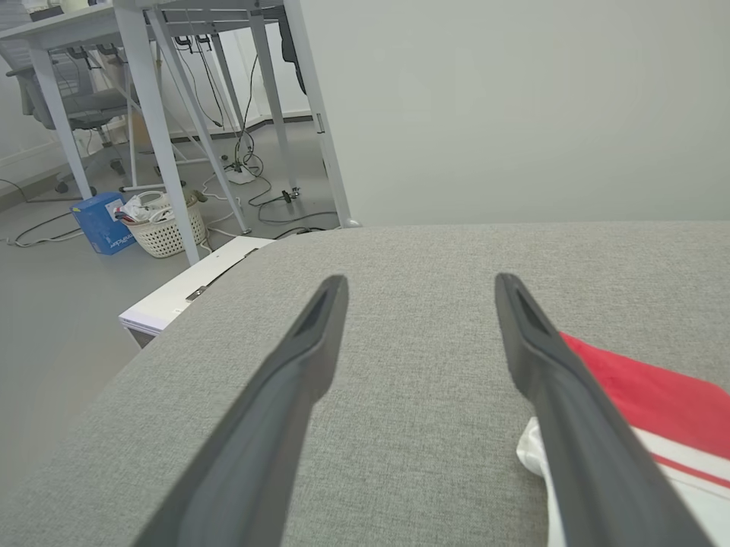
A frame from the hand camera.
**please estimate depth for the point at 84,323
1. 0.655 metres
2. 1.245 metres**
2. 1.245 metres

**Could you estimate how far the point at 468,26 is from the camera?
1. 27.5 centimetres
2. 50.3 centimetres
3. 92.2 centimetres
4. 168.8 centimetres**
2. 50.3 centimetres

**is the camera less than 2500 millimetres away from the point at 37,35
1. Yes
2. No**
1. Yes

